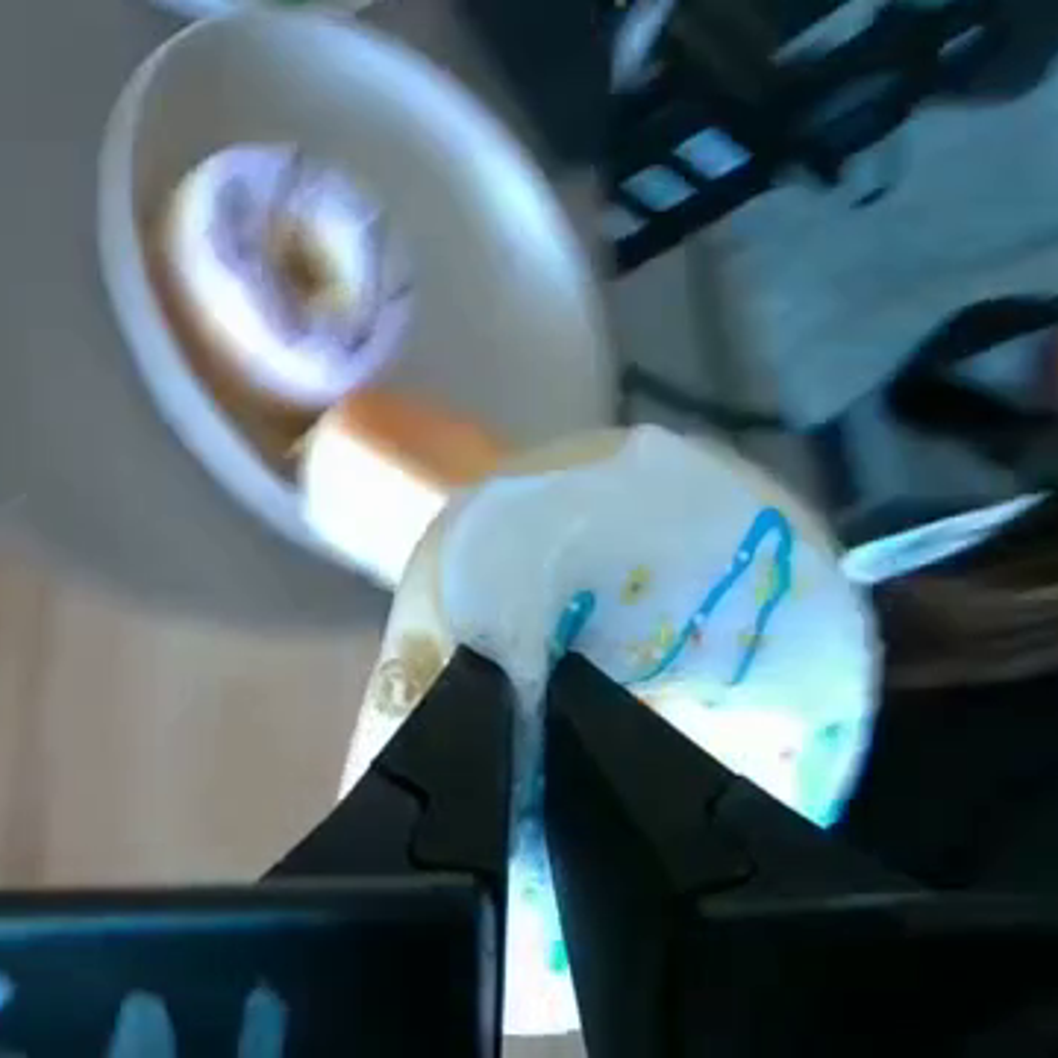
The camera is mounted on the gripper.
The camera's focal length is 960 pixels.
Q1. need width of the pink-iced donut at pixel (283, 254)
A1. 77 millimeters

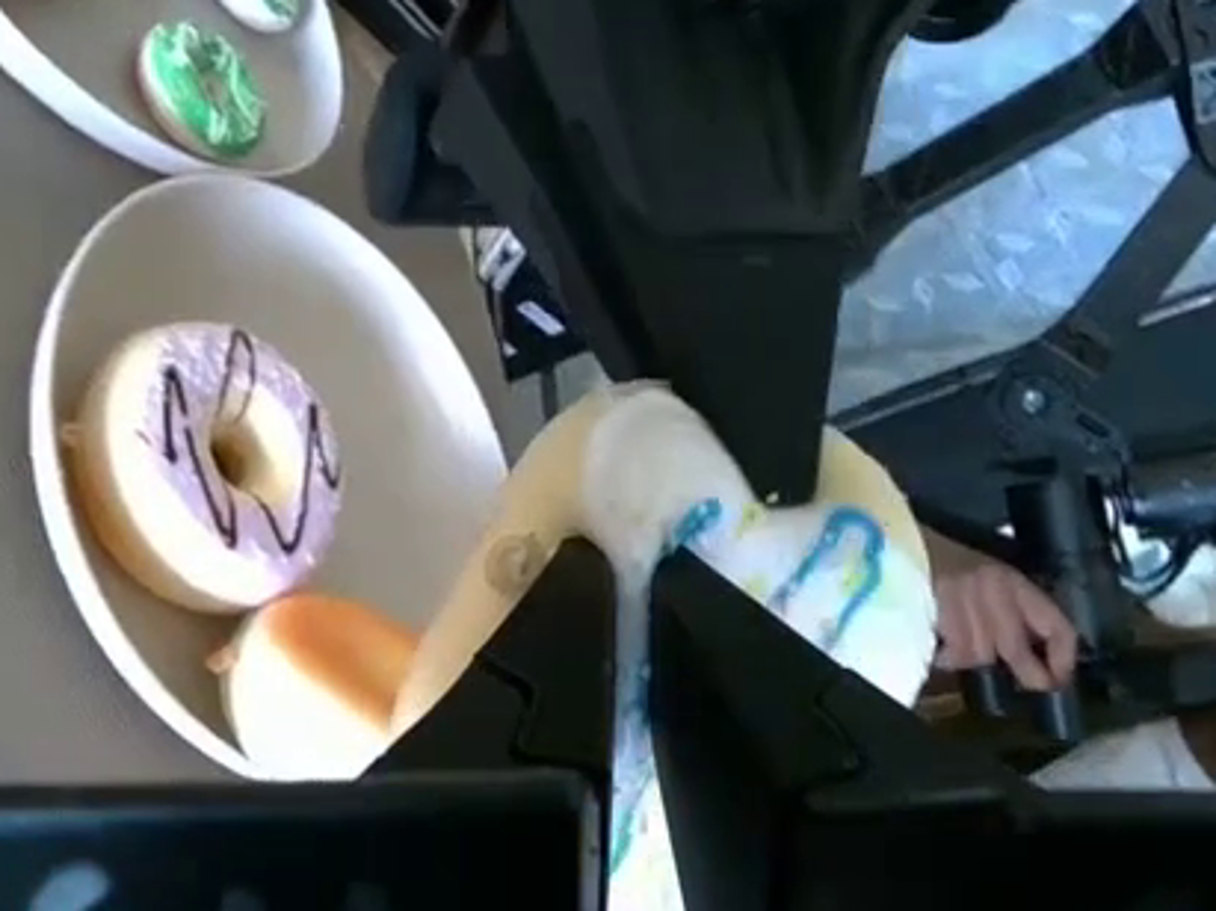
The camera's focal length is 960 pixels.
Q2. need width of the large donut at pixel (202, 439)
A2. 77 millimeters

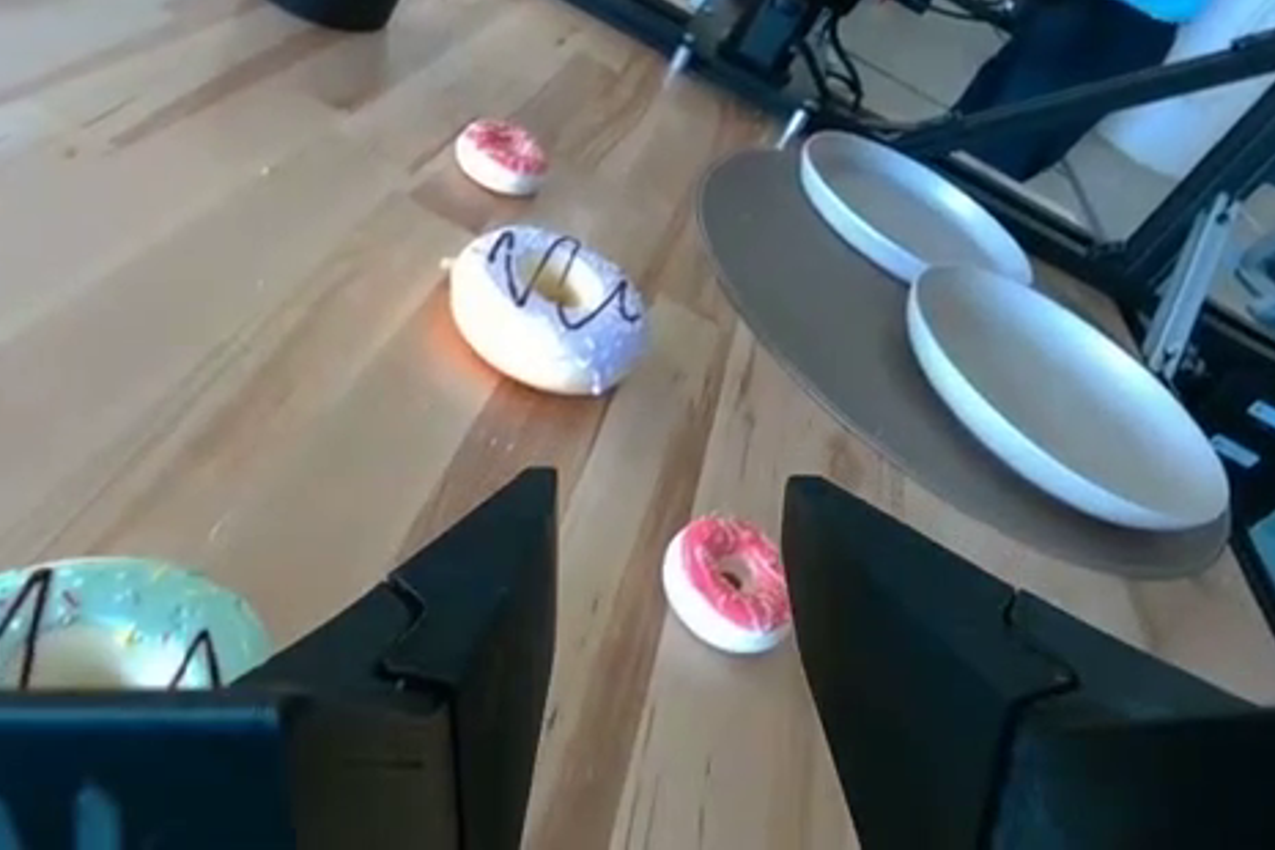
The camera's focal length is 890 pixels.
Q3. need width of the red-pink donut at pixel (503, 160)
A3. 46 millimeters

